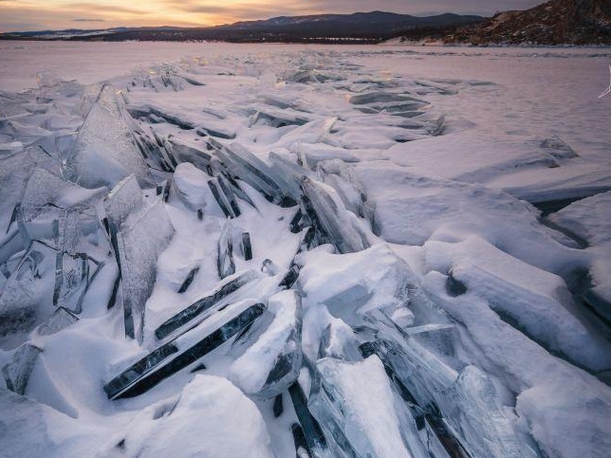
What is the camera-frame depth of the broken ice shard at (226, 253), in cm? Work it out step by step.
Edges: (225, 221), (229, 276)
Actual span across the line of sight ≈ 28.8 cm
Span in the image = sqrt((229 - 225)^2 + (276 - 221)^2) = 55 px
Focal length ≈ 390 px
Distance = focal length * actual span / span in the image = 390 * 28.8 / 55 = 204.2 cm
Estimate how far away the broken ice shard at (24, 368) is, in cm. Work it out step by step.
Edges: (29, 342), (10, 391)
Actual span across the line of sight ≈ 17.5 cm
Span in the image = sqrt((29 - 10)^2 + (391 - 342)^2) = 53 px
Distance = focal length * actual span / span in the image = 390 * 17.5 / 53 = 128.8 cm
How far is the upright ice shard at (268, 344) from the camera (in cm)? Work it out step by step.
Edges: (299, 296), (240, 390)
Actual span across the line of sight ≈ 35.2 cm
Span in the image = sqrt((299 - 240)^2 + (390 - 296)^2) = 111 px
Distance = focal length * actual span / span in the image = 390 * 35.2 / 111 = 123.7 cm
